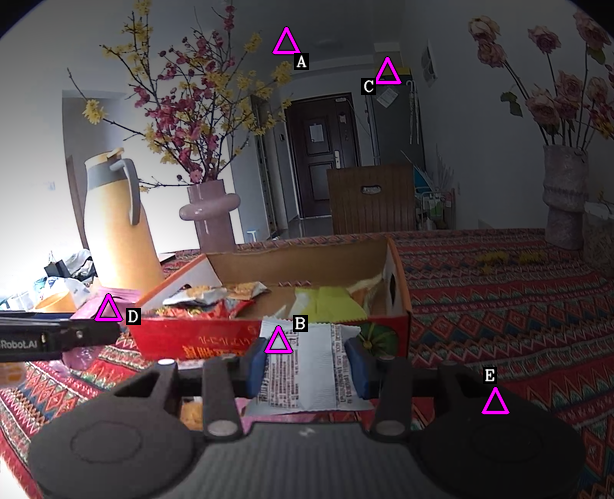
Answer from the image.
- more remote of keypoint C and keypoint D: keypoint C
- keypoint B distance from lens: 13.4 cm
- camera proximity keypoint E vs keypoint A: keypoint E
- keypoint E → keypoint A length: 411.7 cm
